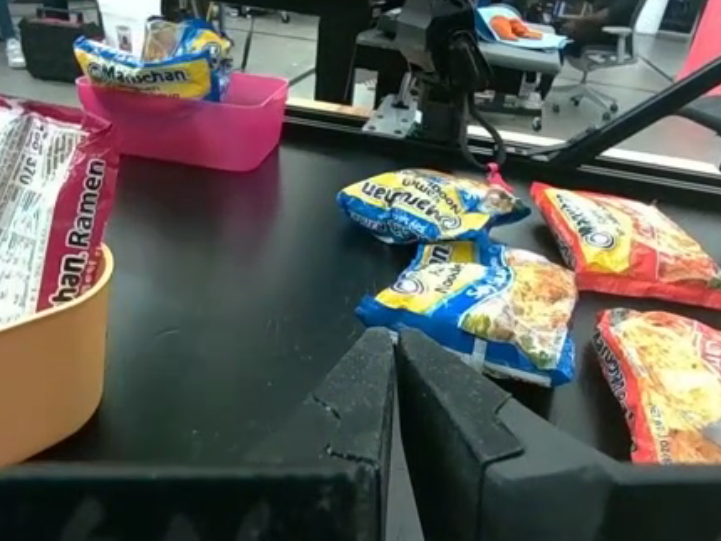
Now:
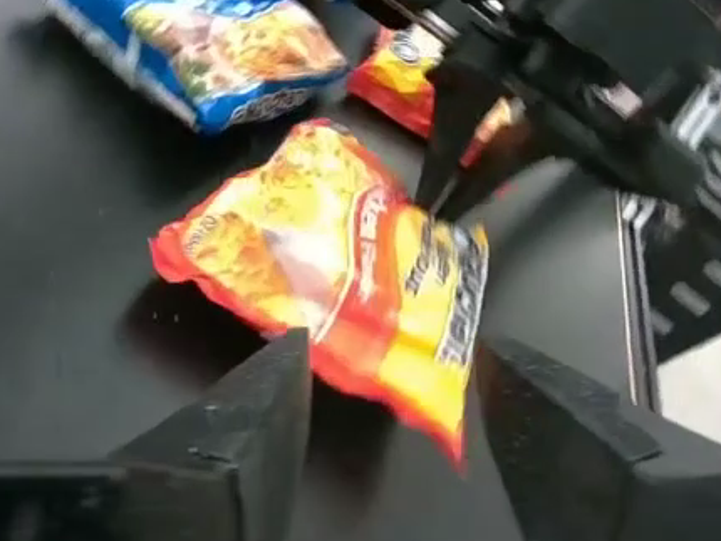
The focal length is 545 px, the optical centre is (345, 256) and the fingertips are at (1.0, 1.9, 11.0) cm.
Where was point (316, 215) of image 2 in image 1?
[708, 398]
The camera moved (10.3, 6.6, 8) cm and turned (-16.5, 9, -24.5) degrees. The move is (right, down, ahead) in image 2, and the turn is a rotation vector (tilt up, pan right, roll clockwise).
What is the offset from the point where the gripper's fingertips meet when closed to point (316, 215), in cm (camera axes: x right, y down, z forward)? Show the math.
Match in image 1: (708, 398)
Lens distortion: small
Corrected for the turn = (708, 398) rotated by (16.5, -9, 24.5) degrees = (533, 340)
Parallax in x = 533 − 316 = 217 px
Pixels from centre = 533 − 345 = 188 px
Depth = (focal length × move right − pixels from centre × move ahead) ÷ parallax = (545 × 10.3 − 188 × 8) ÷ 217 = (5613.5 − 1504) ÷ 217 = 4109.5 ÷ 217 = 18.9 cm
Right of the camera = (x − centre x) × depth ÷ focal length = (316 − 345) × 18.9 ÷ 545 = -1.0 cm
Down from the camera = (y − centre y) × depth ÷ focal length = (215 − 256) × 18.9 ÷ 545 = -1.4 cm
Offset = (right, down, depth) − fingertips = (-1.0, -1.4, 18.9) − (1.0, 1.9, 11.0) = (-2.0, -3.3, 7.9) cm
Between the fingers? no
